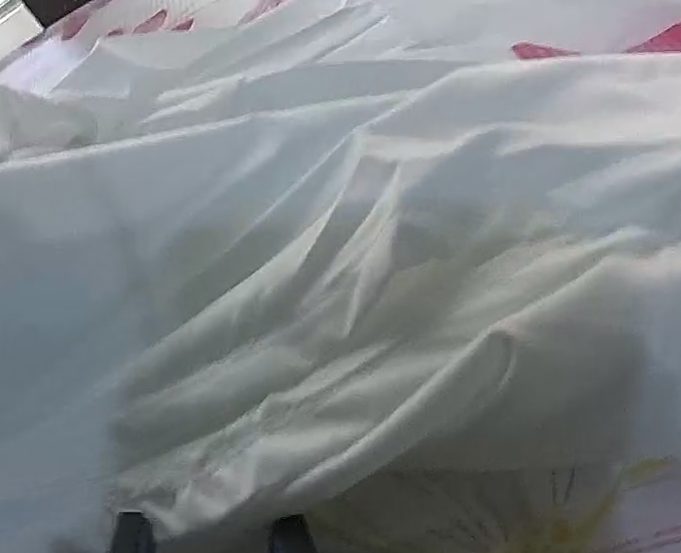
Prompt: What's the depth to the garment at <15, 318>, in meters?
Response: 0.136

Prompt: What's the depth to pixel <523, 473>, in meters?
Response: 0.113

Prompt: What's the depth to pixel <122, 292>, in meters?
Response: 0.142

